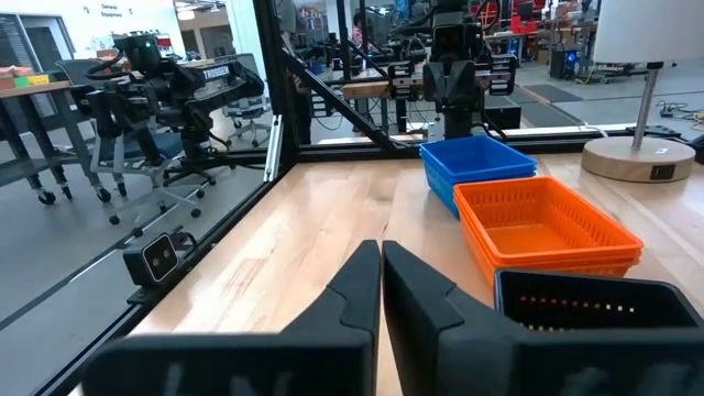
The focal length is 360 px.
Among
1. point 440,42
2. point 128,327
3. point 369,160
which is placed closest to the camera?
point 128,327

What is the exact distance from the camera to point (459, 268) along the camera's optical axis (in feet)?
1.339

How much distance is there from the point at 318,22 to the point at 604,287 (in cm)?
360.5

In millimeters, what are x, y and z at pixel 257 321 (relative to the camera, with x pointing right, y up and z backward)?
(-96, -122, -353)

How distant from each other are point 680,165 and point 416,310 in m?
0.688

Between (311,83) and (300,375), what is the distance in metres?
0.773

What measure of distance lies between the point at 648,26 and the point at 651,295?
0.477m

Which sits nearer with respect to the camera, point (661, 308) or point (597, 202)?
point (661, 308)

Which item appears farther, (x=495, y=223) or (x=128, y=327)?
(x=495, y=223)

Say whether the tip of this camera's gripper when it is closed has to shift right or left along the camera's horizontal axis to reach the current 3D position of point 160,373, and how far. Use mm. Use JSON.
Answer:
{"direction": "left", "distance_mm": 29}

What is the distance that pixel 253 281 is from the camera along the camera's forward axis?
0.419m

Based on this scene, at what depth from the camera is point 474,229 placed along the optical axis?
37.7cm

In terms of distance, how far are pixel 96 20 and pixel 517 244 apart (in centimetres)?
449.4

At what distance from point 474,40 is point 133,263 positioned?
0.600 meters

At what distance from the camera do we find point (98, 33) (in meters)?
3.507

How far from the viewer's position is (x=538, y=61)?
4.511m

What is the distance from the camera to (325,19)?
3363 mm

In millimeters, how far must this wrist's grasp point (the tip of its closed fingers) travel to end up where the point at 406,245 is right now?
360

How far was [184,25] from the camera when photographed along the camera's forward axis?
13.310 ft

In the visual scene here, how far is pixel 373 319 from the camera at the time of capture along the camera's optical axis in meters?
0.062

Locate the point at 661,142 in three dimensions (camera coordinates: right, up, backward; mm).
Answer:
(543, 101, -621)

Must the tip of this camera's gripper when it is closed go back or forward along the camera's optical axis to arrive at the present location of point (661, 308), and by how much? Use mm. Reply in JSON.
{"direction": "forward", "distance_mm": 133}

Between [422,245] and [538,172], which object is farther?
[538,172]

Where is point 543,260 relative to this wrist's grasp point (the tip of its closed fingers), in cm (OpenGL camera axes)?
(15.0, -3.3, -18.9)

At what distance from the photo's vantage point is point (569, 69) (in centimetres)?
421.3

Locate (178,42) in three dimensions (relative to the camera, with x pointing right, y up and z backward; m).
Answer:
(-2.048, 1.838, -4.127)

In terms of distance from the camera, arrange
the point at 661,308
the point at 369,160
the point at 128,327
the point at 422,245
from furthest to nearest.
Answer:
the point at 369,160 > the point at 422,245 > the point at 128,327 > the point at 661,308
